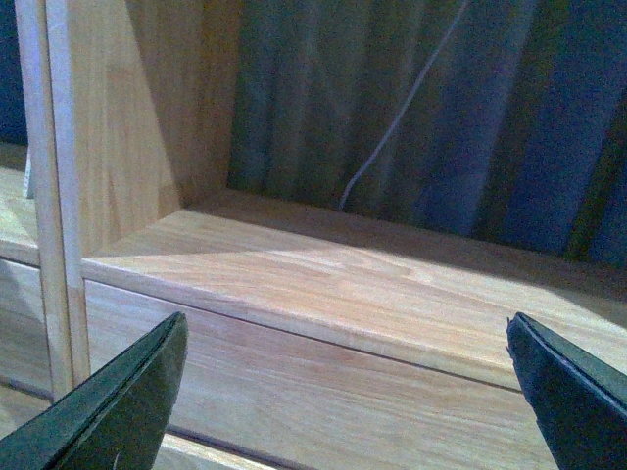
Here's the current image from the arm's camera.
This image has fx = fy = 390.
**Along the viewing direction, how far away is point column 457, row 18?**
roughly 541mm

**Estimate how far from the lens point column 268, row 101 is.**
roughly 640mm

**What is the depth value of point column 258, row 330?**
roughly 316mm

**Next: depth of point column 372, row 457 minus depth of point column 84, row 454.**
roughly 272mm

**Need the farther of point column 429, row 389 and point column 518, row 276 from the camera.**
point column 518, row 276

**Give an estimate of the distance between point column 268, row 101 and point column 429, row 389.**
roughly 509mm

